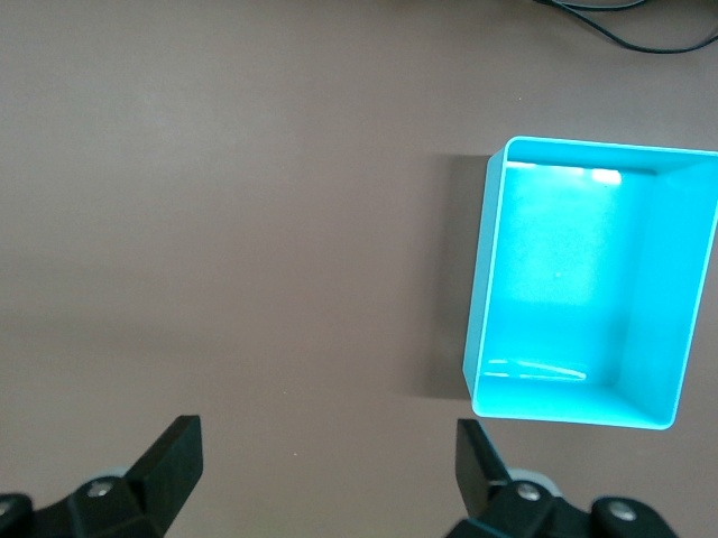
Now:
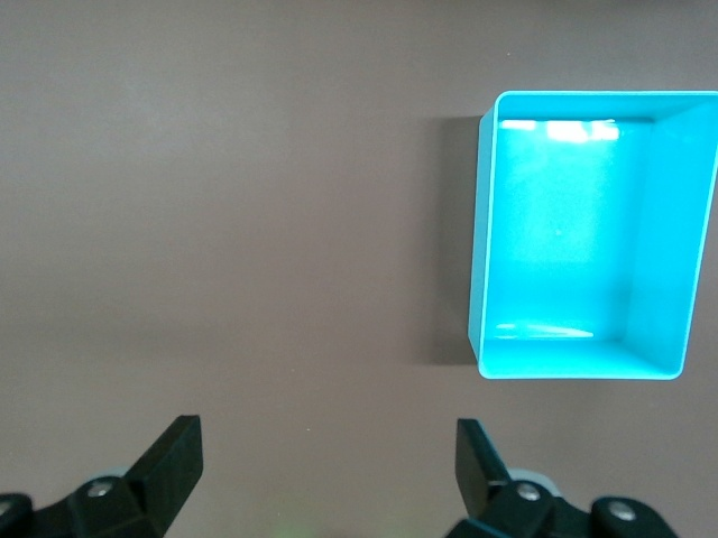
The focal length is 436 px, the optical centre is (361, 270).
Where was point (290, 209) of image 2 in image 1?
[295, 231]
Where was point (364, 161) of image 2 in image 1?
[372, 191]
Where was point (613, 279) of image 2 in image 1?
[609, 324]
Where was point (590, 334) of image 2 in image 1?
[583, 376]
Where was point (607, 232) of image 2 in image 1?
[606, 278]
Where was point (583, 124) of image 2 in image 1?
[588, 172]
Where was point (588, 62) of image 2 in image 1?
[596, 112]
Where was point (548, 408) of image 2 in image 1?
[537, 449]
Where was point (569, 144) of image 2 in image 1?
[573, 189]
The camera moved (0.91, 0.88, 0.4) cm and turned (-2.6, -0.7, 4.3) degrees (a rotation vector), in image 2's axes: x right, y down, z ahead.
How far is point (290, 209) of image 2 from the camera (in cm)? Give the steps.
In image 1: (295, 231)
Lens distortion: small
Without the rotation = (295, 231) rotated by (2.6, 0.7, -4.3) degrees = (297, 216)
Disparity in x = 297 − 290 = 7 px, too small to triangulate
Depth by eye ≈ 57.3 cm
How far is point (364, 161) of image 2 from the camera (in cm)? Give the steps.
In image 1: (372, 191)
Lens distortion: small
Without the rotation = (372, 191) rotated by (2.6, 0.7, -4.3) degrees = (371, 170)
Disparity in y = 170 − 161 = 9 px, too small to triangulate
Depth by eye ≈ 55.9 cm
